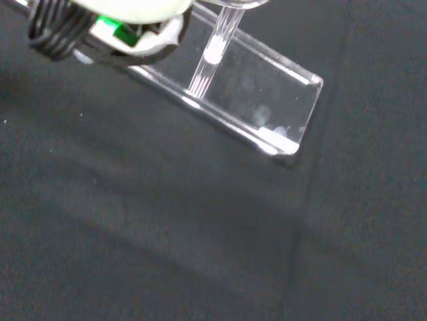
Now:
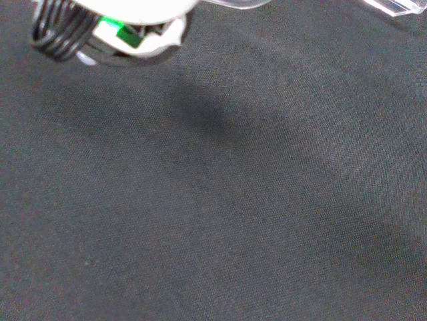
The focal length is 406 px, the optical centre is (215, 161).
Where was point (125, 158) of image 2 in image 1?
[86, 276]
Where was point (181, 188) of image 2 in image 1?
[121, 294]
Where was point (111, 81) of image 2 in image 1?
[79, 221]
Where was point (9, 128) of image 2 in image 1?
[14, 261]
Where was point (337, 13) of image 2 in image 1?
[236, 153]
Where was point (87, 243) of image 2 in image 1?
out of view
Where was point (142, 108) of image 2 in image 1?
[99, 239]
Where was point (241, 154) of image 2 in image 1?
[162, 267]
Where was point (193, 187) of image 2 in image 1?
[129, 293]
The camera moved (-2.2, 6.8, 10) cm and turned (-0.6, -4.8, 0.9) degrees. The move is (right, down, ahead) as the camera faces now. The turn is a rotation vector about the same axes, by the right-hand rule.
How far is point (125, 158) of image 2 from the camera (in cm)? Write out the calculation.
Same point in image 1: (86, 276)
Lens distortion: small
Corrected for the turn = (86, 276) rotated by (0.6, 4.8, -0.9) degrees = (125, 271)
Shift in y = 271 − 158 = 113 px
Pixels from centre = 271 − 161 = 110 px
Depth = (focal length × move down − pixels from centre × move ahead) / shift = (406 × 6.8 − 110 × 10) / 113 = (2760.8 − 1100) / 113 = 1660.8 / 113 = 14.7 cm
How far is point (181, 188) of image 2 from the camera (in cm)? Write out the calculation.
Same point in image 1: (121, 294)
Lens distortion: small
Corrected for the turn = (121, 294) rotated by (0.6, 4.8, -0.9) degrees = (158, 288)
Shift in y = 288 − 188 = 100 px
Pixels from centre = 288 − 161 = 127 px
Depth = (focal length × move down − pixels from centre × move ahead) / shift = (406 × 6.8 − 127 × 10) / 100 = (2760.8 − 1270) / 100 = 1490.8 / 100 = 14.9 cm
